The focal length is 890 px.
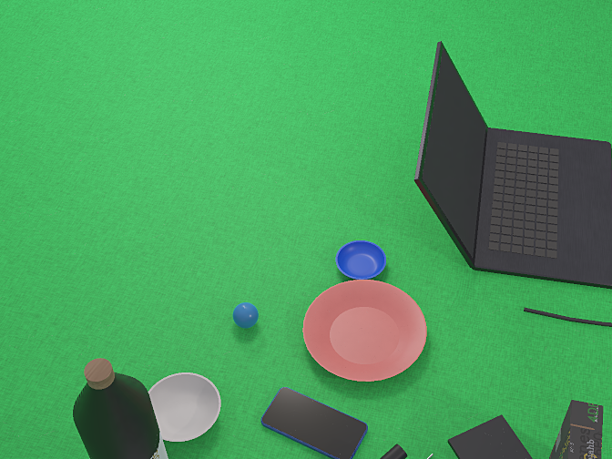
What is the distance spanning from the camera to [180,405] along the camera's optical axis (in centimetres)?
128.9

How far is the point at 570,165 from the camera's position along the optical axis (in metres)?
1.584

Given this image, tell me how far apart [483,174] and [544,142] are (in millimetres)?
148

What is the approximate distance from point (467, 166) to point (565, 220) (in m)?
0.189

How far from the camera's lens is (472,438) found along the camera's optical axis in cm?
123.7

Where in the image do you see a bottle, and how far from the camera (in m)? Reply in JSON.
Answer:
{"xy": [117, 416], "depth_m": 0.993}

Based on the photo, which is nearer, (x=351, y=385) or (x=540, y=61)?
(x=351, y=385)

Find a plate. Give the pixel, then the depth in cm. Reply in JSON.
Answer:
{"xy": [364, 330], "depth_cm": 136.8}

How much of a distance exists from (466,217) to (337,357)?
32.7 centimetres

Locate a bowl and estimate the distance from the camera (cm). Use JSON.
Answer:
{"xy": [185, 405], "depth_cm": 128.9}

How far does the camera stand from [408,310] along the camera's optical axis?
137.6 cm

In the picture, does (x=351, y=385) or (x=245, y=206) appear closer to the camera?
(x=351, y=385)

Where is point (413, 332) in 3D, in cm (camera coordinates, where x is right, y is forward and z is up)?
(16.3, 135.1, -15.8)

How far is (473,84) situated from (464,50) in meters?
0.109

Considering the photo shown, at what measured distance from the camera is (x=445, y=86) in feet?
4.934

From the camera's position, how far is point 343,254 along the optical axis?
1462 mm

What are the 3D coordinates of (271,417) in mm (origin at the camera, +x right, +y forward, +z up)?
(-49, 1267, -268)

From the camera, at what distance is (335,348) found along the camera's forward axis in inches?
53.04

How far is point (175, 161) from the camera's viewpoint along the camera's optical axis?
5.352ft

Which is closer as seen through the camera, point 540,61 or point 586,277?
point 586,277
